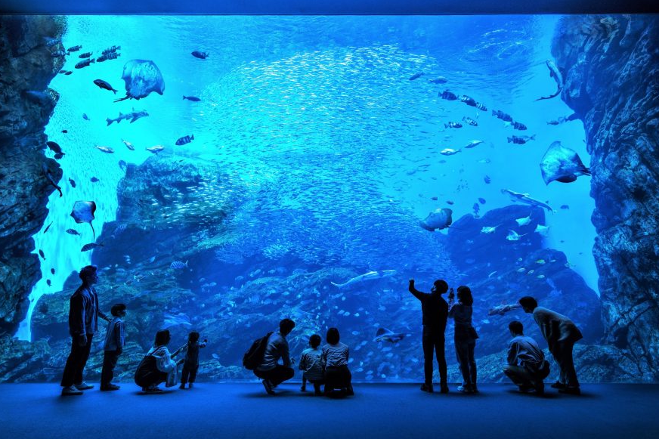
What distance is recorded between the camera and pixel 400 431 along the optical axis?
8.94 ft

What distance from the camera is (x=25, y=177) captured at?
8431 millimetres

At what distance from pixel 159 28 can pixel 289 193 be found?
9508mm

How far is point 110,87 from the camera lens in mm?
8282

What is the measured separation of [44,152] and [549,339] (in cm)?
1233

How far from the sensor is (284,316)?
54.0 feet

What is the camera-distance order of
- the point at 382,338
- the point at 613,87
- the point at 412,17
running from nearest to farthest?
the point at 382,338
the point at 613,87
the point at 412,17

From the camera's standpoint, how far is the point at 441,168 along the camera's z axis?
2381 cm

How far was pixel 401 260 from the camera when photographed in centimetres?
2137

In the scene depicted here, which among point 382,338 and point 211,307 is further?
point 211,307

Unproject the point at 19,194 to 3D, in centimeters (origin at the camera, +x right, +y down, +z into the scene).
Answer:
(-738, -58, 829)

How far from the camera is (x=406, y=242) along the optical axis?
21524mm

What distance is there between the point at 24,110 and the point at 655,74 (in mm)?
15407

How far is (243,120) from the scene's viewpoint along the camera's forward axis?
721 inches

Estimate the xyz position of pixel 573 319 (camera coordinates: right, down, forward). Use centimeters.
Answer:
(1082, 448, 1607)

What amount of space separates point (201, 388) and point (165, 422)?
251 centimetres

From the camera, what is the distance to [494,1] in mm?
6996

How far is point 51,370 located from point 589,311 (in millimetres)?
20947

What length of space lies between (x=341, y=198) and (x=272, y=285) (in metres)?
6.26

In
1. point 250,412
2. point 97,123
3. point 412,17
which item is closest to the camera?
point 250,412

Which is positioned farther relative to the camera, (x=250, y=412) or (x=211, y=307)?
(x=211, y=307)

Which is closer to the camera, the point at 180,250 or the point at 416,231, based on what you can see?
the point at 180,250

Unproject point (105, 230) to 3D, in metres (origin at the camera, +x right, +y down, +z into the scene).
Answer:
(-11.04, 0.57, 17.26)
